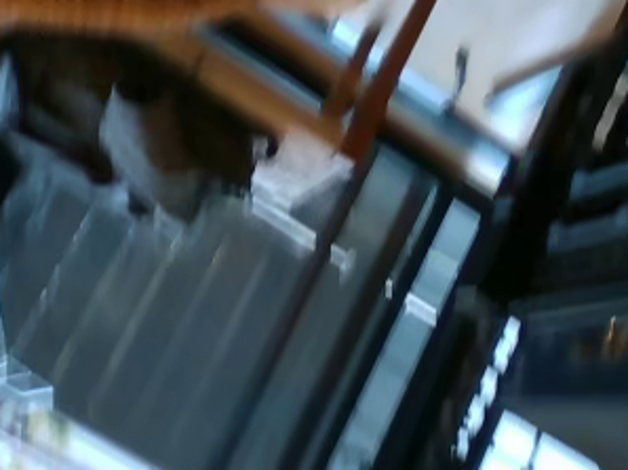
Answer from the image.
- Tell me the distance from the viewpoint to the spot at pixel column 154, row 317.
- 10.4 ft.
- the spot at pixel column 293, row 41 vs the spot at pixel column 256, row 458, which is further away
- The spot at pixel column 256, row 458.
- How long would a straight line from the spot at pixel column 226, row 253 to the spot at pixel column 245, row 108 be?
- 3.9 ft.
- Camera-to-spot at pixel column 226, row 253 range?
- 10.6 ft.
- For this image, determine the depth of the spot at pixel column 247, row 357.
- 10.6 ft.
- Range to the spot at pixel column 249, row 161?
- 6.9 ft.
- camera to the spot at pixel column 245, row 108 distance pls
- 6.8 ft.
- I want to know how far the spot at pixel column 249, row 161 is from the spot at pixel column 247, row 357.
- 4.0 ft.
